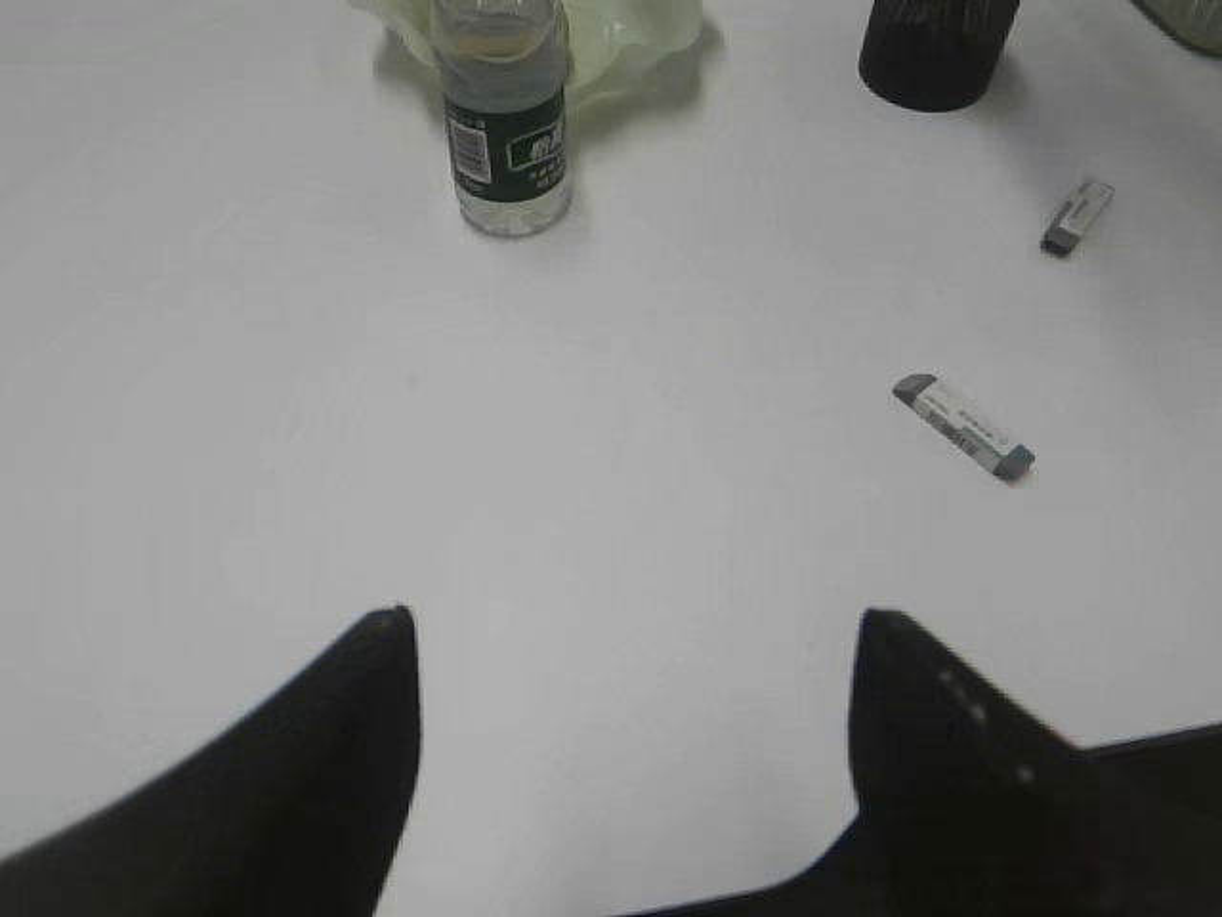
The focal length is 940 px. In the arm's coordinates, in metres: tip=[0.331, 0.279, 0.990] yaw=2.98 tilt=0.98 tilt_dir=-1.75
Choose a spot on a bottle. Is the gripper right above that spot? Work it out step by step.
Bottle: pixel (503, 48)
Where the gripper would land: below the image
Gap right in the image ≈ -0.050 m
Gap up in the image ≈ 0.325 m
Image right, in the arm's axes = (cos(yaw), sin(yaw)) = (cos(2.98), sin(2.98)) = (-0.987, 0.161)
Image up, in the arm's axes = (-sin(yaw), cos(yaw)) = (-0.161, -0.987)
Move = gap right × image right + gap up × image up = -0.050 × (-0.987, 0.161) + 0.325 × (-0.161, -0.987) = (-0.003, -0.329) m
Goal = tip + move = (0.331, 0.279) + (-0.003, -0.329) = (0.328, -0.050) m
Length of the move = √((-0.003)² + (-0.329)²) = 0.329 m
Lined up (within 0.02 m)? 0.329 ≥ 0.02, so no
